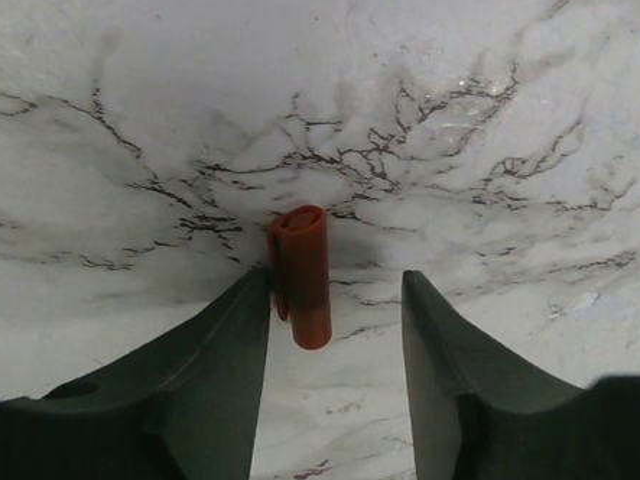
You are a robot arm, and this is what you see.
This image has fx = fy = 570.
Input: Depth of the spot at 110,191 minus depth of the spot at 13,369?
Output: -2.4 centimetres
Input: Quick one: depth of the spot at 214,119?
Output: 12.5 centimetres
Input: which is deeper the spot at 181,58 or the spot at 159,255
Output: the spot at 159,255
